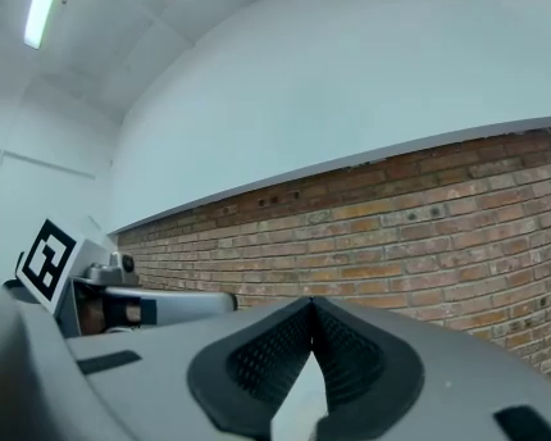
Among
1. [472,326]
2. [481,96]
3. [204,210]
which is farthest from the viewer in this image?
[204,210]

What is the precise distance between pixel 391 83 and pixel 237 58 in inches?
39.34

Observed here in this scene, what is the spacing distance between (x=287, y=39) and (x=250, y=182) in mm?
829

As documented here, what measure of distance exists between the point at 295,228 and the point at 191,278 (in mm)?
802

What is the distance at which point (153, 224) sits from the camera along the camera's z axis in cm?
160.0

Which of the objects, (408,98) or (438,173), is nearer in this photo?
(408,98)

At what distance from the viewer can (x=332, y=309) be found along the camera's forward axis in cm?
9.4

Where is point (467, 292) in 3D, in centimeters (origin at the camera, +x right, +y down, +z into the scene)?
(62.0, 26.3, 43.5)

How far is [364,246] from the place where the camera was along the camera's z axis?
2.156 ft

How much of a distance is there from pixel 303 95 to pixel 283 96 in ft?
0.324

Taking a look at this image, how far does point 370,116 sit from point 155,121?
184.5 cm

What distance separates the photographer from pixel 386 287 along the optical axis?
599mm

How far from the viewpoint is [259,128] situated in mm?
817

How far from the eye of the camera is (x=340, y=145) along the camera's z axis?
0.601m

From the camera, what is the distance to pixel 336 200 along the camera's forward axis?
735 mm

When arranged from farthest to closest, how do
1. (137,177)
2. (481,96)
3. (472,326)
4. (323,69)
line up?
1. (137,177)
2. (323,69)
3. (472,326)
4. (481,96)

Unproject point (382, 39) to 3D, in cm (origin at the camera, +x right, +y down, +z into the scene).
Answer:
(40.3, -75.4, 52.3)

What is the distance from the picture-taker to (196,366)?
0.050 m

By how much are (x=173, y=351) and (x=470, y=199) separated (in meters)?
0.800

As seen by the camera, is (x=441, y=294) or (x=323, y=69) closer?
(x=441, y=294)

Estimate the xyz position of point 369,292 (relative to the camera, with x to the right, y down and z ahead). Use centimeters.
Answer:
(33.2, 27.2, 63.0)

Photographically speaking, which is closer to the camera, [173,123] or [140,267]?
[173,123]

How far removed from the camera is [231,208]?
1.058m
